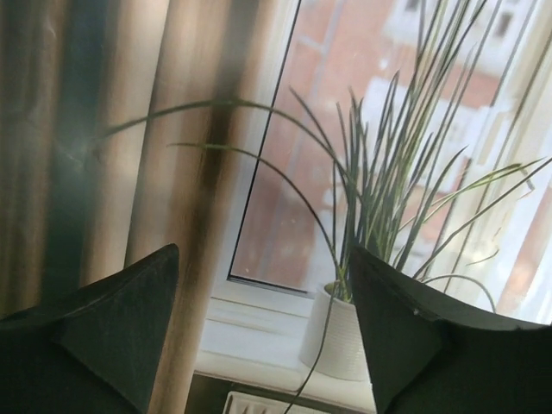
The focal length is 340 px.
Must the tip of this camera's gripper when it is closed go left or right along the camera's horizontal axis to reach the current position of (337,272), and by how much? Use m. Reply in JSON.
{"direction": "right", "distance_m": 0.040}

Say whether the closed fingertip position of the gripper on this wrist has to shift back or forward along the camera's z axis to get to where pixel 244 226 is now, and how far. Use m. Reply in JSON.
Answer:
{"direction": "forward", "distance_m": 0.019}

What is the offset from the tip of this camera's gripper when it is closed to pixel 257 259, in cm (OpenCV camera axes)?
(-0.4, 0.6, 2.7)

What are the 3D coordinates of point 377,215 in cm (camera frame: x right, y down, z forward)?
(5.2, 0.2, 17.9)

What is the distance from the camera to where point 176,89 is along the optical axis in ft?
0.461

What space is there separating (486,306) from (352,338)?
9.3 centimetres

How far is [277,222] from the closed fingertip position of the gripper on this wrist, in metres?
0.026

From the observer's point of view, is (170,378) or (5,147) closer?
(5,147)

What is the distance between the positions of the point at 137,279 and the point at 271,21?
0.368ft

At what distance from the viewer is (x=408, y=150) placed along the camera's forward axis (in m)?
0.169

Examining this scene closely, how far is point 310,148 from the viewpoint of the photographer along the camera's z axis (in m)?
0.159

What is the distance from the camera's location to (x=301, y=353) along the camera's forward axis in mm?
205

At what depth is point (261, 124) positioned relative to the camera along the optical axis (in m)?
0.152

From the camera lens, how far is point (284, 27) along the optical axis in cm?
13.9

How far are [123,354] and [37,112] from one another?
0.104 meters

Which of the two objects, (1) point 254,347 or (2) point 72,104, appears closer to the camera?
(2) point 72,104

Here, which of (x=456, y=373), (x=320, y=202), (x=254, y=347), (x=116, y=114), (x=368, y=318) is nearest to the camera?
(x=456, y=373)

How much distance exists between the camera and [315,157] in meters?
0.161

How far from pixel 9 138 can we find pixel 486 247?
0.251m

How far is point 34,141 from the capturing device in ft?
0.455

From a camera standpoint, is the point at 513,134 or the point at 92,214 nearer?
the point at 92,214

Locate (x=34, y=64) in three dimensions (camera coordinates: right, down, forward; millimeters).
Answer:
(-94, -57, 129)

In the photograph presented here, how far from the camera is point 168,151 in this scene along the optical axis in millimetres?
149

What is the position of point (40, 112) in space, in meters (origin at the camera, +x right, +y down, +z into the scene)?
(-0.096, -0.040, 0.135)

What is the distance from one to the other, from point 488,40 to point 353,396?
8.66 inches

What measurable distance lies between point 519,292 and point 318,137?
7.00 inches

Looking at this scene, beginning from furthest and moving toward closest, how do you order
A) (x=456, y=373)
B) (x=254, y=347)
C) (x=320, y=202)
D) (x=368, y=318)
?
(x=254, y=347) → (x=320, y=202) → (x=368, y=318) → (x=456, y=373)
